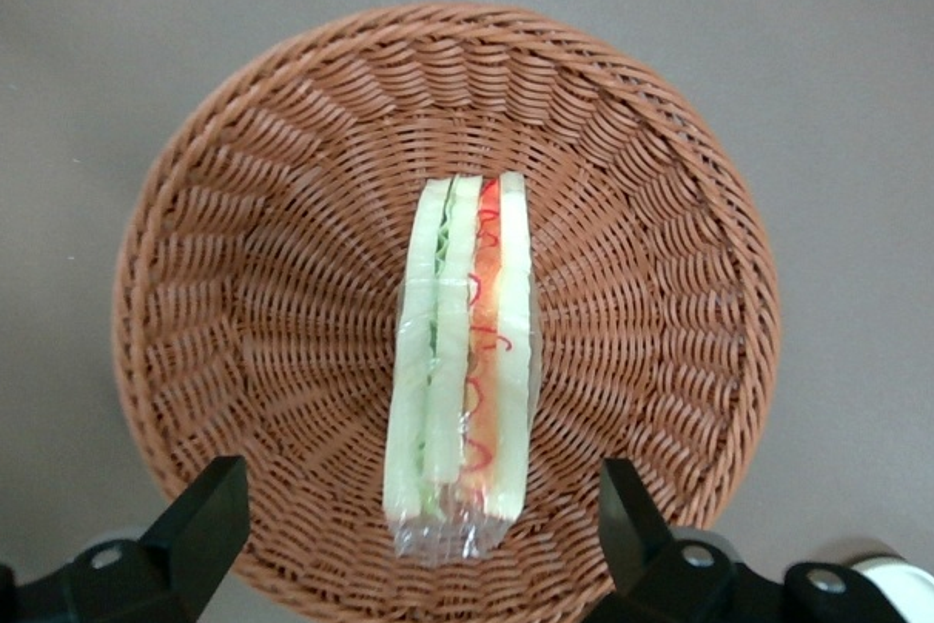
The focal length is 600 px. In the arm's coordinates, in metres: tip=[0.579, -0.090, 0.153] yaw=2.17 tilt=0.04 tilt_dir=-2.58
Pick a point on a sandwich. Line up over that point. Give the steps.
Sandwich: pixel (466, 360)
Going straight down, the gripper lands at: (436, 413)
Gap right in the picture ≈ 0.010 m
Gap up in the picture ≈ 0.013 m
Picture right, in the arm's axes = (cos(yaw), sin(yaw)) = (cos(2.17), sin(2.17)) = (-0.564, 0.826)
Picture up, in the arm's axes = (-sin(yaw), cos(yaw)) = (-0.826, -0.564)
Move = gap right · picture right + gap up · picture up = 0.010 · (-0.564, 0.826) + 0.013 · (-0.826, -0.564) = (-0.016, 0.001) m
Target = tip + move = (0.579, -0.090) + (-0.016, 0.001) = (0.563, -0.089) m
Distance to move = √((-0.016)² + 0.001²) = 0.016 m
Already lined up (within 0.02 m)? 0.016 < 0.02, so yes
